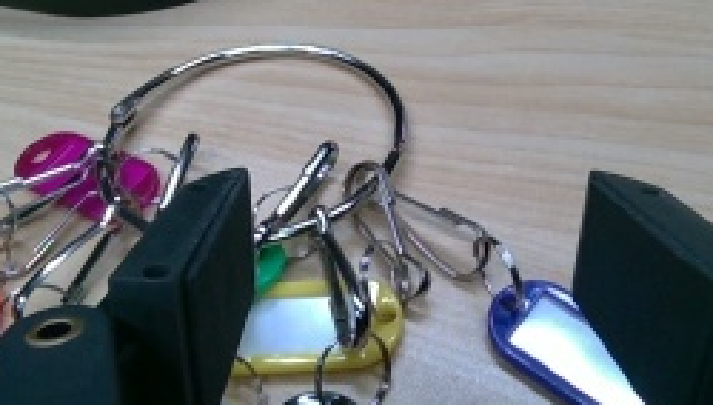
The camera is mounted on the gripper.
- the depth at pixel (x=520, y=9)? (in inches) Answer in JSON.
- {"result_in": 8.4}
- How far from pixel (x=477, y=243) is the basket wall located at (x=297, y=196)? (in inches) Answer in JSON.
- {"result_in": null}
